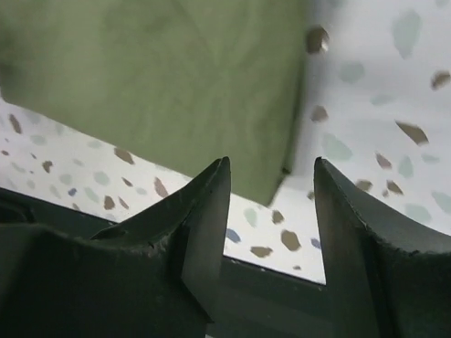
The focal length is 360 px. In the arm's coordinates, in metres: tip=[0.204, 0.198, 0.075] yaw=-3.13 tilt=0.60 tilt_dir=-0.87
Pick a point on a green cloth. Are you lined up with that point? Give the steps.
Green cloth: pixel (146, 17)
Where the gripper would land if lowered straight down: (318, 112)
Offset right in the image ≈ -0.099 m
Offset up in the image ≈ 0.048 m
Image right, in the arm's axes = (cos(yaw), sin(yaw)) = (cos(-3.13), sin(-3.13)) = (-1.000, -0.012)
Image up, in the arm's axes = (-sin(yaw), cos(yaw)) = (0.012, -1.000)
Move = offset right × image right + offset up × image up = -0.099 × (-1.000, -0.012) + 0.048 × (0.012, -1.000) = (0.100, -0.047) m
Goal = tip + move = (0.204, 0.198) + (0.100, -0.047) = (0.304, 0.151) m
Length of the move = √(0.100² + (-0.047)²) = 0.110 m
Lined up (within 0.02 m)? 0.110 ≥ 0.02, so no
